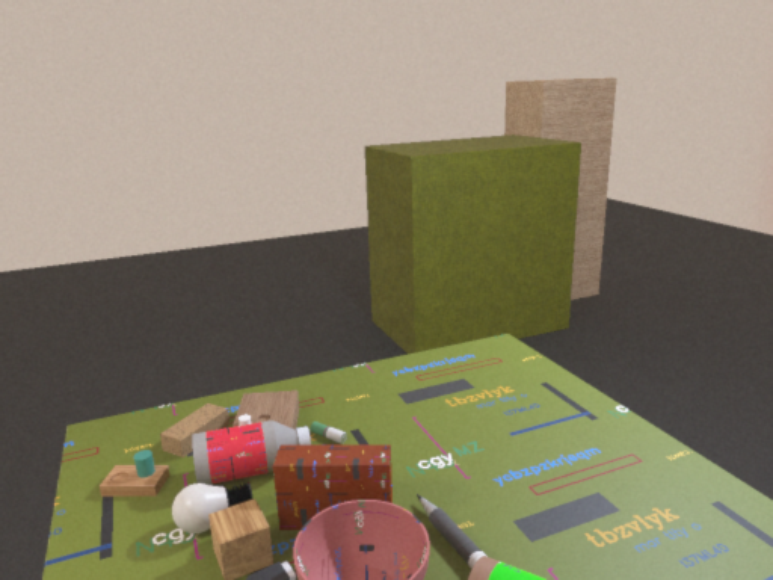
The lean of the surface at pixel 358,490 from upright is 0°.
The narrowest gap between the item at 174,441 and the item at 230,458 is 0.033m.
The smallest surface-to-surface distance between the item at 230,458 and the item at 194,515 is 0.028m.
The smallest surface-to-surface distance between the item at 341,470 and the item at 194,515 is 0.029m.
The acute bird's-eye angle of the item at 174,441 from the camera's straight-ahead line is 29°.
